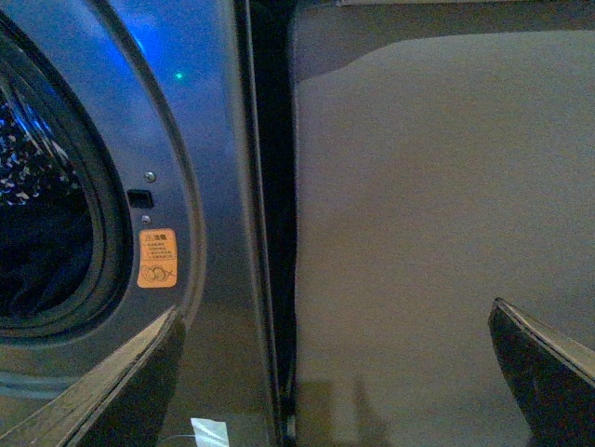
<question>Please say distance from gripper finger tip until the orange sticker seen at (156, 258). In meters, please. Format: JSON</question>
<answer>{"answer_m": 0.219}</answer>
